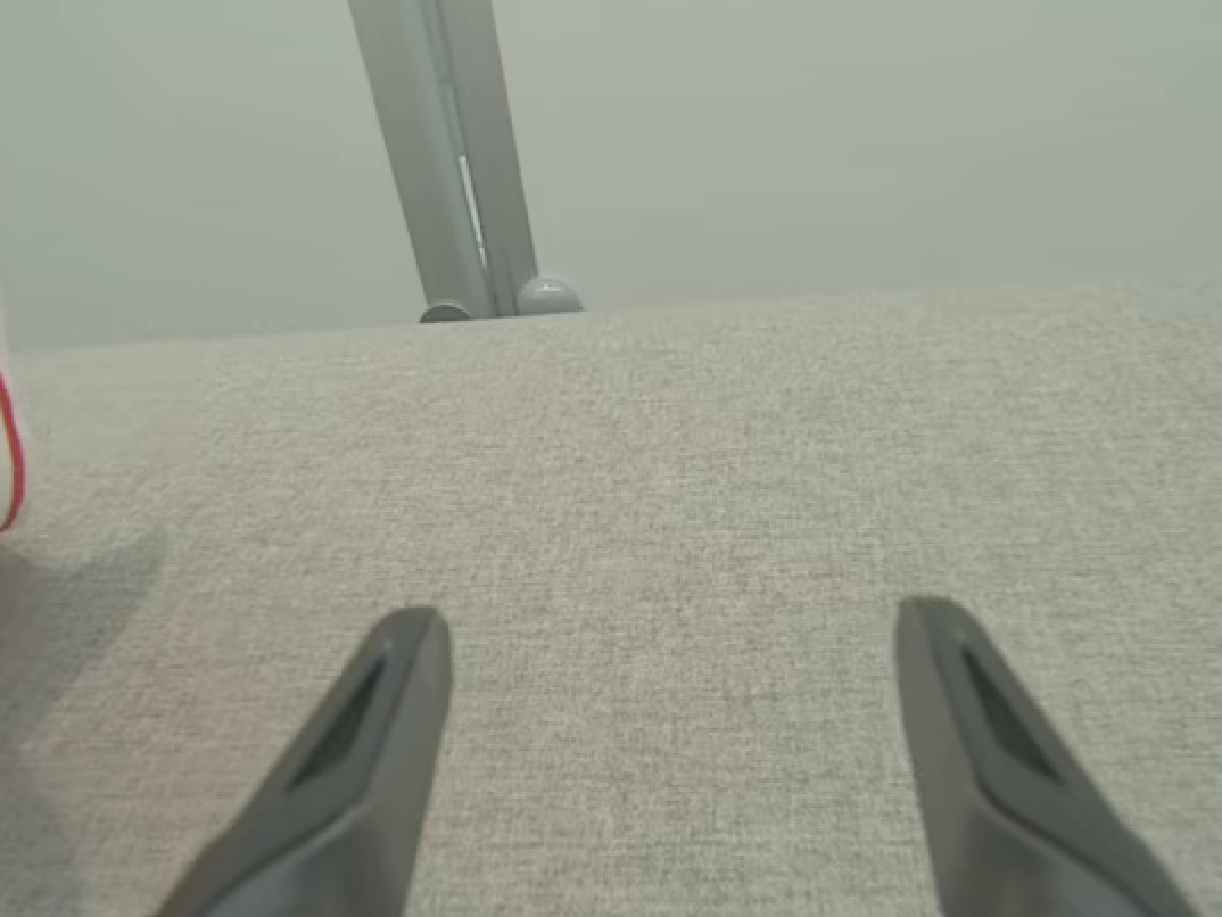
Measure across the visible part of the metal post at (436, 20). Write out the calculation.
Real size ≈ 7.4 cm
Edge pixels: (358, 39), (493, 7)
Size in pixels = √((493 - 358)² + (39 - 7)²) = 139 px
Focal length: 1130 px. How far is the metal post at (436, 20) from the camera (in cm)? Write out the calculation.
Distance = focal length × real size / size in pixels = 1130 × 7.4 / 139 = 60.2 cm
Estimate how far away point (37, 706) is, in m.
0.226
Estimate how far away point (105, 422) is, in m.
0.332
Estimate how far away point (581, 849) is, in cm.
18.5
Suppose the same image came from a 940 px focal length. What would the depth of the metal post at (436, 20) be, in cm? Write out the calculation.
Distance = focal length × real size / size in pixels = 940 × 7.4 / 139 = 50.0 cm
